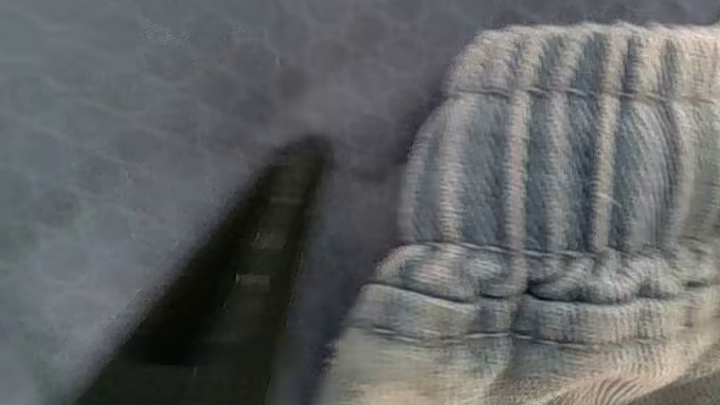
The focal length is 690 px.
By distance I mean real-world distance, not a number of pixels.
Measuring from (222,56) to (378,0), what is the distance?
1.04 inches

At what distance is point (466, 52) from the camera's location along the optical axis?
0.119 meters

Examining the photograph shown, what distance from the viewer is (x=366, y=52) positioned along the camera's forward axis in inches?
4.55

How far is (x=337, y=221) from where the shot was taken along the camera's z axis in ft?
0.403

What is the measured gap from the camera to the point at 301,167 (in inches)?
4.44

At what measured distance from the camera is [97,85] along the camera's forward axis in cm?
10.8

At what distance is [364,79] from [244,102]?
2.0 centimetres

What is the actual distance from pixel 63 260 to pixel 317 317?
0.135ft

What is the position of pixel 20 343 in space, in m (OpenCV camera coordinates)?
(-0.050, 0.021, 0.113)

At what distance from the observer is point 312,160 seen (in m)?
0.116

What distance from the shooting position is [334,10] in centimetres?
11.3

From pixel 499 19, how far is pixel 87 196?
7.2 cm

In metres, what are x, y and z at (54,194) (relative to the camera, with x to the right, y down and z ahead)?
(-0.044, -0.001, 0.110)

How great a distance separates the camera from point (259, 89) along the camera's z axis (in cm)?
11.3

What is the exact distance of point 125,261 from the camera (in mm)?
114

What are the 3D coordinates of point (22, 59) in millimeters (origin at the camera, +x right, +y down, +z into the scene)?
(-47, -20, 106)
